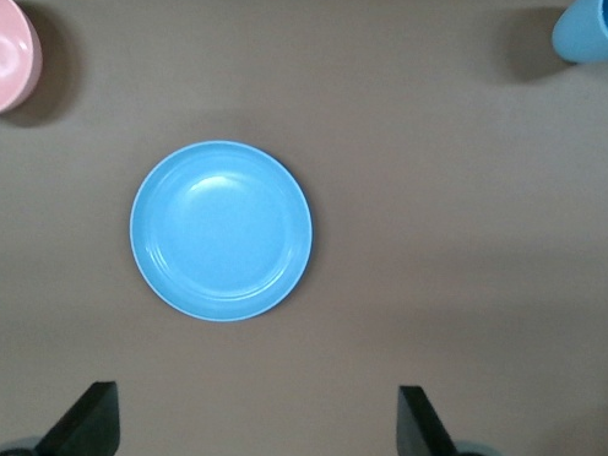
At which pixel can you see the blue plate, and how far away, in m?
[222, 231], 0.533 m

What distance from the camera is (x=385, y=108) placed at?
517 millimetres

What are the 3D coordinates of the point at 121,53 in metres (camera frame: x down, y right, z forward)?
(-0.192, -0.199, 0.511)

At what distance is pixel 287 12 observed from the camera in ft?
1.657

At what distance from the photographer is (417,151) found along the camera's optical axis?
523mm

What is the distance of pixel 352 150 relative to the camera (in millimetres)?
524

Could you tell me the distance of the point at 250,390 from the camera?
1.844ft

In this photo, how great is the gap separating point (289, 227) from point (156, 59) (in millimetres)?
235

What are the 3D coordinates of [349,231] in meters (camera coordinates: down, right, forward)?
(0.003, 0.052, 0.536)

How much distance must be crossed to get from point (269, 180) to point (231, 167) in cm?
4.4

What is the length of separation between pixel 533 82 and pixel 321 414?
1.461ft

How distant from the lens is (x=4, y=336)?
0.555 m

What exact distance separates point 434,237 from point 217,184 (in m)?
0.250

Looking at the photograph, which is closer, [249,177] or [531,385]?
[249,177]

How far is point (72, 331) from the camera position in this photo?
55.4 cm

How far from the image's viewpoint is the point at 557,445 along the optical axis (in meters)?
0.568

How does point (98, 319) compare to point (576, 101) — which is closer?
point (576, 101)
